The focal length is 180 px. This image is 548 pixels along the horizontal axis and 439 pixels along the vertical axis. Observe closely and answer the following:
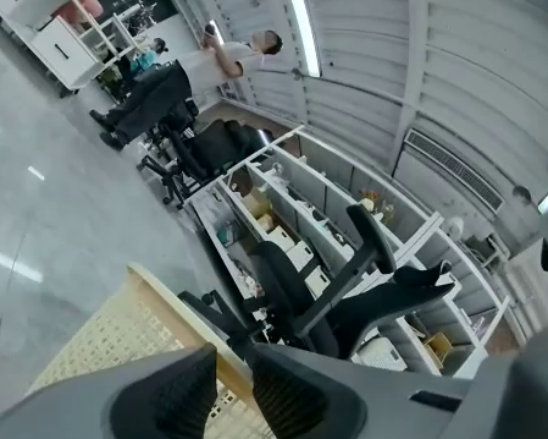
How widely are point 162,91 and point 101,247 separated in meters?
1.203

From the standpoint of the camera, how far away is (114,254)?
45.7cm

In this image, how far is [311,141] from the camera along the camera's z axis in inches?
96.72

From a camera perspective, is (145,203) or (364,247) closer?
(364,247)

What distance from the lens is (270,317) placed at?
2.345 ft

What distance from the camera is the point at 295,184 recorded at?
2.586 m

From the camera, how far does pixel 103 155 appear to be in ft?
2.637

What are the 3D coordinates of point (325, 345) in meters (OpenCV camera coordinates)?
(0.182, 0.392, 0.512)

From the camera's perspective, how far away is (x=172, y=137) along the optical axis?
4.629 ft

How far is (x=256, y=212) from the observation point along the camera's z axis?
6.473 feet

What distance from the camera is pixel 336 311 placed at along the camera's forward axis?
33.14 inches

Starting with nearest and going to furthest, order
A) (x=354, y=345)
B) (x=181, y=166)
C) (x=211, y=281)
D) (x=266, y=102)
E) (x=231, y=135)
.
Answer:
1. (x=354, y=345)
2. (x=211, y=281)
3. (x=181, y=166)
4. (x=231, y=135)
5. (x=266, y=102)

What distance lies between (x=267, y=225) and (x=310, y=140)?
1.370 m

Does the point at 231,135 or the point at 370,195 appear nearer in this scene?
the point at 370,195

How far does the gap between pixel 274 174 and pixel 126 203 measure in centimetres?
192.1

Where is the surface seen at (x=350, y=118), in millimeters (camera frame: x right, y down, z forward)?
(1310, -1690, 2964)

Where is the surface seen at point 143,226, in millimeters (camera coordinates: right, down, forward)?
(-671, 18, 805)

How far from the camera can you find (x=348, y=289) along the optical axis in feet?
1.723

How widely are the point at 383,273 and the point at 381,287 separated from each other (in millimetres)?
541

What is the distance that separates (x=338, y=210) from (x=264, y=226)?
0.846 m

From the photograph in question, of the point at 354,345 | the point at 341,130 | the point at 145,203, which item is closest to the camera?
the point at 354,345

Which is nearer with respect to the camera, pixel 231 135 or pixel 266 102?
pixel 231 135

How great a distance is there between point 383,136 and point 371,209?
1.613 m
